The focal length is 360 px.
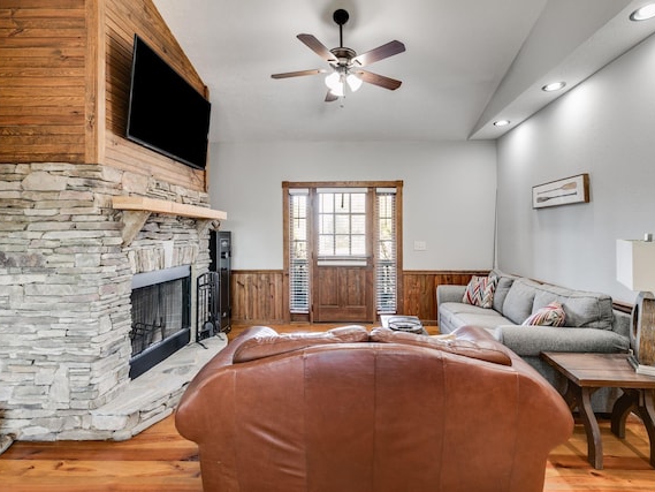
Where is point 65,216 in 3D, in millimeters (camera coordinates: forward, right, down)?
(2504, -1787, -204)

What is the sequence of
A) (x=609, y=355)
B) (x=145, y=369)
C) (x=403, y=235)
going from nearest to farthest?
(x=609, y=355), (x=145, y=369), (x=403, y=235)

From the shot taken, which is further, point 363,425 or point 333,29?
point 333,29

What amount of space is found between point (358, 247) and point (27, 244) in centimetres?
377

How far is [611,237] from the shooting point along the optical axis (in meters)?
2.92

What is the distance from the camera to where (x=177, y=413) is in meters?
1.54

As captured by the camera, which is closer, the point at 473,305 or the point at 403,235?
the point at 473,305

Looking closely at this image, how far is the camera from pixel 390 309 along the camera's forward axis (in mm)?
5322

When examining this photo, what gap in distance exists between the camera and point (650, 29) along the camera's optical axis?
7.86 ft

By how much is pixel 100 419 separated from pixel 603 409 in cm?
351

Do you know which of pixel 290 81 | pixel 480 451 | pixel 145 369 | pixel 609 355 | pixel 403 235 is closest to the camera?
pixel 480 451

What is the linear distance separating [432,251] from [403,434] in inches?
159

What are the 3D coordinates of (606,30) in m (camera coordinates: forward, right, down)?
(2.41, 1.90, -1.47)

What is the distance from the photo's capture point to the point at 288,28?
344 centimetres

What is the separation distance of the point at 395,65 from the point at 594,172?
2203mm

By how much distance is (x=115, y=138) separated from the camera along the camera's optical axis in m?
2.73

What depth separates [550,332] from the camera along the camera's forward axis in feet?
8.39

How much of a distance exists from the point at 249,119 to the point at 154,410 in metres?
3.63

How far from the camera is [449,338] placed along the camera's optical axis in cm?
208

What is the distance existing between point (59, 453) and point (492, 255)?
5.16 metres

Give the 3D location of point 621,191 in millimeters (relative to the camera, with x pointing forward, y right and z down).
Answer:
(2818, 2342, -432)

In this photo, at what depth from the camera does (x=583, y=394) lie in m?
2.12

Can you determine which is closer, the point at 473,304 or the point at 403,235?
the point at 473,304
